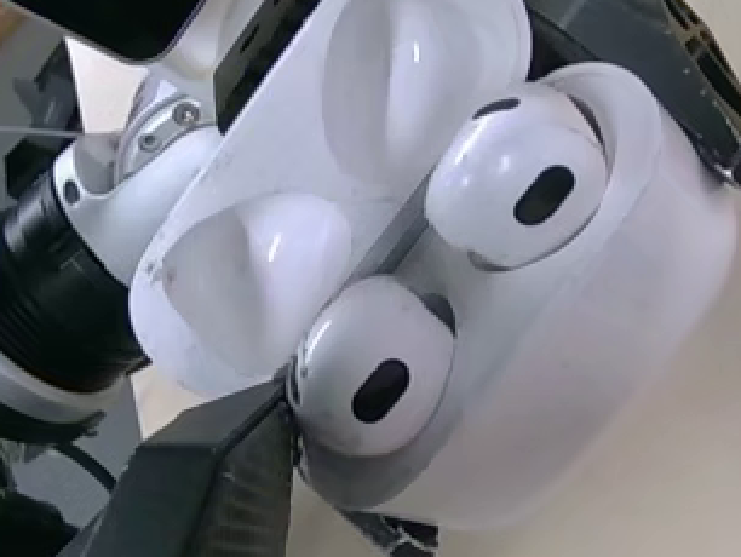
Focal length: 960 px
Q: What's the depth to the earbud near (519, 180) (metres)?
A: 0.10
